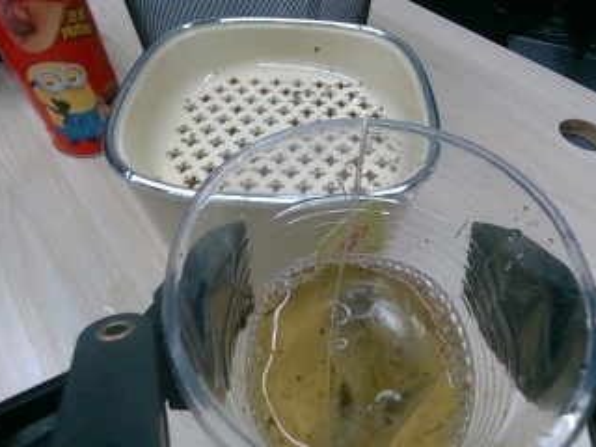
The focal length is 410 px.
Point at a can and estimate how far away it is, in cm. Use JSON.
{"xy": [41, 32], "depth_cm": 25.8}
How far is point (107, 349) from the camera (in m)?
0.06
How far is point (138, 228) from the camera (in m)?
0.29
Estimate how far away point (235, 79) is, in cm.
23.9
